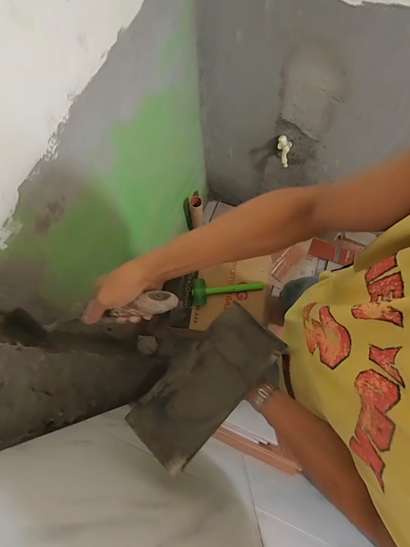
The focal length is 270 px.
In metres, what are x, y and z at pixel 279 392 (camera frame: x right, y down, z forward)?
(0.139, 0.221, 0.484)

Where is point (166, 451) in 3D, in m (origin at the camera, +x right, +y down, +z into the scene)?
(-0.063, 0.304, 0.450)

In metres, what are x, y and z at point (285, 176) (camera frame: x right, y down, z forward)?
(0.357, -0.417, 1.194)

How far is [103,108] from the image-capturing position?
2.266 ft

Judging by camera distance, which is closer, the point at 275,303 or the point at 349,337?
the point at 349,337

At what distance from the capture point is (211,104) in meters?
1.093

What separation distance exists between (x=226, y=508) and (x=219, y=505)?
1.6cm

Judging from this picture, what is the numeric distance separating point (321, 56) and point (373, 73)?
148 mm

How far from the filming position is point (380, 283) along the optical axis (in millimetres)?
260

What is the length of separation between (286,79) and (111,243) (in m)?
0.736

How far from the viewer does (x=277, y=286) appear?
1465 mm

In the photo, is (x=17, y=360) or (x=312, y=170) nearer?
(x=17, y=360)

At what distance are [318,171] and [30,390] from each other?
3.742 feet

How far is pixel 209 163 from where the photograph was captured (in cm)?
135.0

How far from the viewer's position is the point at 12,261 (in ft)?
1.857

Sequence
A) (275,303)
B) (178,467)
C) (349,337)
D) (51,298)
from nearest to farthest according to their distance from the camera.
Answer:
(349,337), (178,467), (51,298), (275,303)

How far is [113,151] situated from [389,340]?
754 mm

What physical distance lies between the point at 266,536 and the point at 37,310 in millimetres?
664

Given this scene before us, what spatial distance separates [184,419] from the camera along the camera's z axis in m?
0.471

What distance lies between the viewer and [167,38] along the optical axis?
776mm

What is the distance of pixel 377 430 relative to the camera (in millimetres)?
229

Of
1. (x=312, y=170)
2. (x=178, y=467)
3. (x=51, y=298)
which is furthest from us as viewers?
(x=312, y=170)

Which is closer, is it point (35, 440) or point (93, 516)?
point (93, 516)
